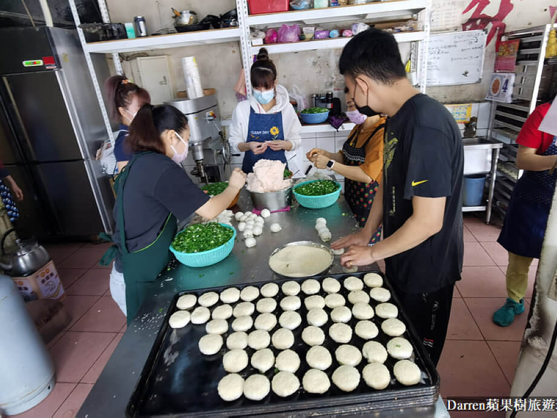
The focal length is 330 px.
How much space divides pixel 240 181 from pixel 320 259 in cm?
66

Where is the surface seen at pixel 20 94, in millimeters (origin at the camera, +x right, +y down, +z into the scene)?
(-2911, -1297, 3810)

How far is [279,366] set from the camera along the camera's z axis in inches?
41.7

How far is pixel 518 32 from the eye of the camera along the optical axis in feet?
11.0

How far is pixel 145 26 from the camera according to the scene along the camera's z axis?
3.71m

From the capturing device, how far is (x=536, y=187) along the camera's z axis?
2.05 meters

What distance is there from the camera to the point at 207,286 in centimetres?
151

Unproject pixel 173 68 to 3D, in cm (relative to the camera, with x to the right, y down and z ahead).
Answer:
(-135, -182, 430)

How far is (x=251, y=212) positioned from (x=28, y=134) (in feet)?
11.3

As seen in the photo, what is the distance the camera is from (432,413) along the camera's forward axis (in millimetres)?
889

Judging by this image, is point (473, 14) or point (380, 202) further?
point (473, 14)

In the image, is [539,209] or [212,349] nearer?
[212,349]

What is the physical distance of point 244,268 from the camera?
1.61 metres

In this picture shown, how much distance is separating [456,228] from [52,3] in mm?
4711

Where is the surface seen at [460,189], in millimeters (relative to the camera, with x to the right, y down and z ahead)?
(751, -82, 1325)

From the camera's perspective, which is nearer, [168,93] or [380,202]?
[380,202]

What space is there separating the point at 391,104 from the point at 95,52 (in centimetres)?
388

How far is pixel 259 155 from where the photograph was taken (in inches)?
116

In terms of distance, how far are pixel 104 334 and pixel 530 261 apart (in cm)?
338

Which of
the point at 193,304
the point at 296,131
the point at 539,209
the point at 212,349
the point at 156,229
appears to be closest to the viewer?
the point at 212,349

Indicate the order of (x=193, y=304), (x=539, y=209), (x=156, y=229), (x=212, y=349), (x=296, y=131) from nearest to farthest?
(x=212, y=349)
(x=193, y=304)
(x=156, y=229)
(x=539, y=209)
(x=296, y=131)

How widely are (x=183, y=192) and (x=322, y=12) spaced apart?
2.58 metres

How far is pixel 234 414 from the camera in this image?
0.88 meters
